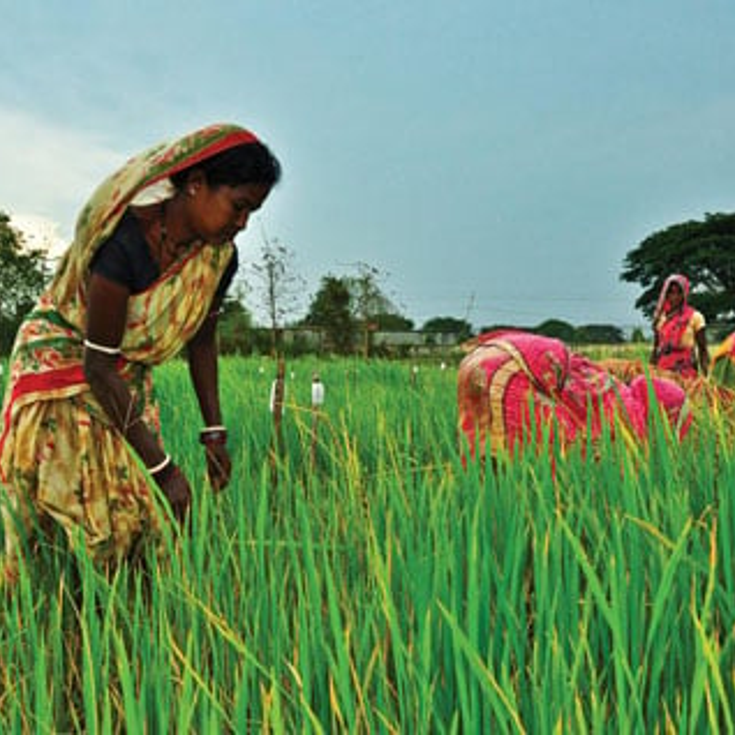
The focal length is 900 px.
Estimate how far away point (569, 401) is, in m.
4.88
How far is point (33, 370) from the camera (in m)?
3.19
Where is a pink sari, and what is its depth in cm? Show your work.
Location: (551, 396)
Edges: (458, 389), (680, 410)
Span in pixels = sqrt((680 - 458)^2 + (410 - 389)^2) = 223 px
Real span: about 113.8 cm
Distance from the camera = focal length * real span / span in pixels = 900 * 113.8 / 223 = 459.3 cm
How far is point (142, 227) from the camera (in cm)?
313.3
